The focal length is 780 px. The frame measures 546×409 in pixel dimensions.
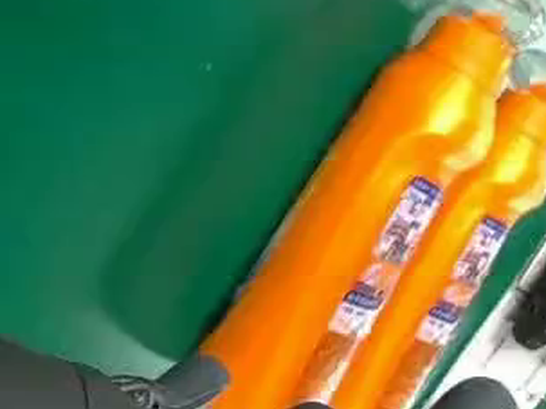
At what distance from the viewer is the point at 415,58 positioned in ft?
1.377

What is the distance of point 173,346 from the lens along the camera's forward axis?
0.469m

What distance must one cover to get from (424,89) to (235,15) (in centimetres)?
11.4

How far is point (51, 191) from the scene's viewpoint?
341 millimetres

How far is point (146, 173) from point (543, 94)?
0.296m

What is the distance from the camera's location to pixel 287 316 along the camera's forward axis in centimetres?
42.5

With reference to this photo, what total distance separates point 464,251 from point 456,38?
6.53 inches

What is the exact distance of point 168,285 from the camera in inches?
17.03

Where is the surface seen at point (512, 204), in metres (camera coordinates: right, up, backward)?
(0.167, 0.000, -0.530)

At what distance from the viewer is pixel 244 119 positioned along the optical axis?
39.9 centimetres

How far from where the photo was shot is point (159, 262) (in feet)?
1.365

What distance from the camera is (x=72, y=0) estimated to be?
0.298 m

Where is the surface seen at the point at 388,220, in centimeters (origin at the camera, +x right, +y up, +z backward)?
(6.4, -0.9, -42.5)

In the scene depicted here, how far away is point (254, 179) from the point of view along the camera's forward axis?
43.2cm

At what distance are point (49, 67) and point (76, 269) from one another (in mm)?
109

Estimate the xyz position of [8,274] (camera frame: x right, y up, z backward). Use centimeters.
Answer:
(-11.5, -3.1, -34.9)

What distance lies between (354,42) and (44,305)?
0.690 ft
